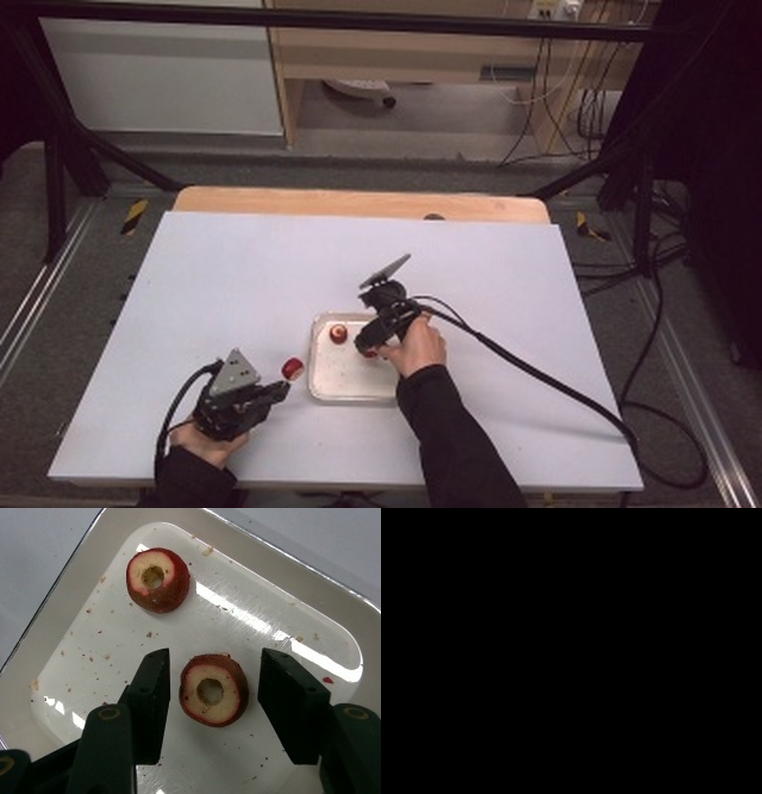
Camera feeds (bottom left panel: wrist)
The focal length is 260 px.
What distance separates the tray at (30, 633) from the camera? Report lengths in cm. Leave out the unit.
13

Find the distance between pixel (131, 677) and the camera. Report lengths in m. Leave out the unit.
0.13

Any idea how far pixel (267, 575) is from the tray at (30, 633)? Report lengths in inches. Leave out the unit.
5

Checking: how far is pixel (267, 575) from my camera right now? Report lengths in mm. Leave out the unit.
117

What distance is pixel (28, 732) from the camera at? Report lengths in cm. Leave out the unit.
14

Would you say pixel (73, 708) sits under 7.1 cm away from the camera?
No.

